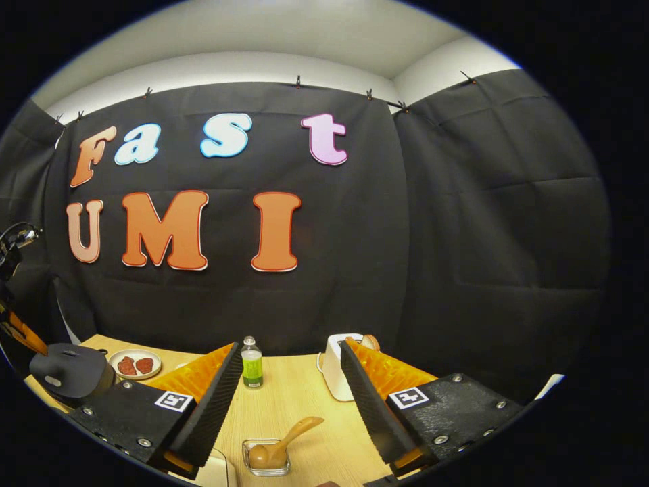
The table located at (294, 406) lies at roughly 41 centimetres from the camera.
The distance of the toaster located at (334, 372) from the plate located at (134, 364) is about 66 centimetres.
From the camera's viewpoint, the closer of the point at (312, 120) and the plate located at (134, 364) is the plate located at (134, 364).
